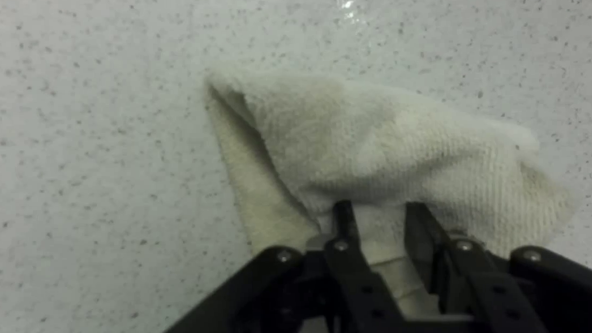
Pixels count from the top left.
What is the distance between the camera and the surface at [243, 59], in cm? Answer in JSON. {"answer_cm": 16.4}
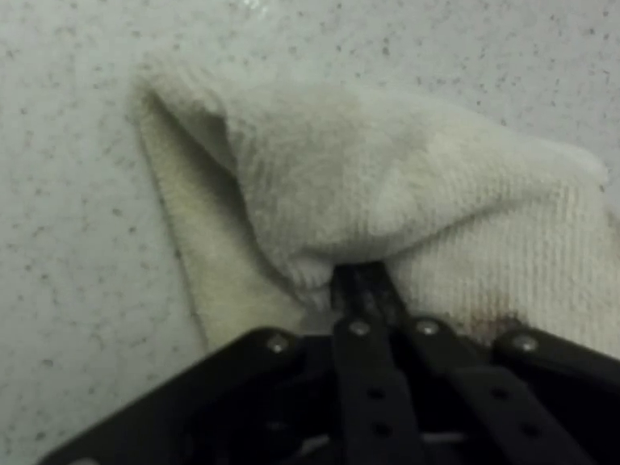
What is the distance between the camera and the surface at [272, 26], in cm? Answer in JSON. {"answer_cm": 15.8}
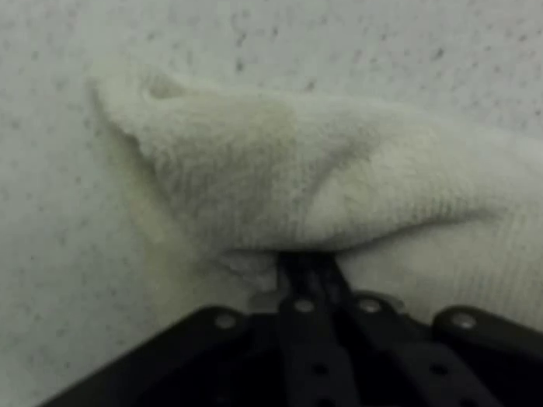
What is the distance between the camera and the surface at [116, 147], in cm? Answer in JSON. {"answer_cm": 15.0}
